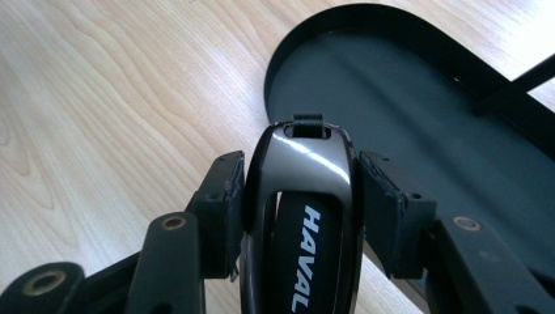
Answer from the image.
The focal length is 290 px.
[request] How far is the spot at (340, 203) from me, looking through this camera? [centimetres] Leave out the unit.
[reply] 8
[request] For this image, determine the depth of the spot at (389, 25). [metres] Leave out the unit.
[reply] 0.24
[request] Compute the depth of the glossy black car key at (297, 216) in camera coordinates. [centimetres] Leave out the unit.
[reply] 8
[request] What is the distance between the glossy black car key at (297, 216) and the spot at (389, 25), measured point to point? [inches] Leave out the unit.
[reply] 9
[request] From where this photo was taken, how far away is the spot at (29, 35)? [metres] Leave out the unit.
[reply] 0.27
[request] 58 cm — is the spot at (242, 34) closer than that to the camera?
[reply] Yes
